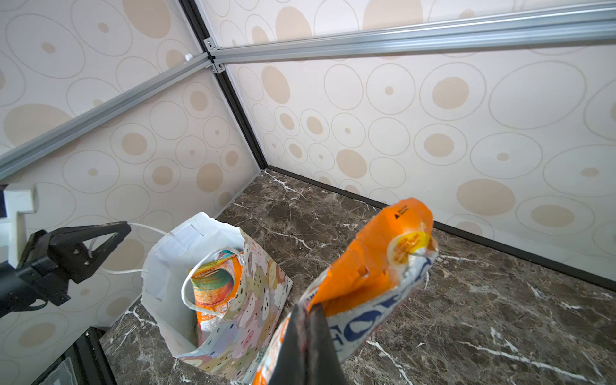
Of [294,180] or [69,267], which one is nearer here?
[69,267]

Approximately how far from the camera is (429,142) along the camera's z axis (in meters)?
0.482

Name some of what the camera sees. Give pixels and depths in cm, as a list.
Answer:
- orange snack pouch (376, 266): 9.8 cm

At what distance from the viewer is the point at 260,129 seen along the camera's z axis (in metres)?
0.831

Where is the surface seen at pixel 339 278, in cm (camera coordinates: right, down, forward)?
(1.3, 3.5, 9.1)

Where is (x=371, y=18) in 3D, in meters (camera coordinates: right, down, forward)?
(0.114, -0.289, 0.385)

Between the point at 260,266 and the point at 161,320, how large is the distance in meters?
0.161

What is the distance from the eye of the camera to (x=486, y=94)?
365mm

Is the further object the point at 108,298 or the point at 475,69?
the point at 108,298

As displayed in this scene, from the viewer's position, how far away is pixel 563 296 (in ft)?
1.375

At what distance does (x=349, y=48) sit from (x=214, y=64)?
1.561 feet

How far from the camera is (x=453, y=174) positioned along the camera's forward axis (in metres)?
0.496

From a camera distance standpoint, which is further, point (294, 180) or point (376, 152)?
point (294, 180)

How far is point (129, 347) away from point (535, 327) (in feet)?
2.997

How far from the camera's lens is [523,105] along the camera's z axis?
0.346 m

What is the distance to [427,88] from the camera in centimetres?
41.1

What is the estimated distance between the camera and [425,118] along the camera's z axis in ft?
1.480

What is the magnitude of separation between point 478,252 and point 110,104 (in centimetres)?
93.3
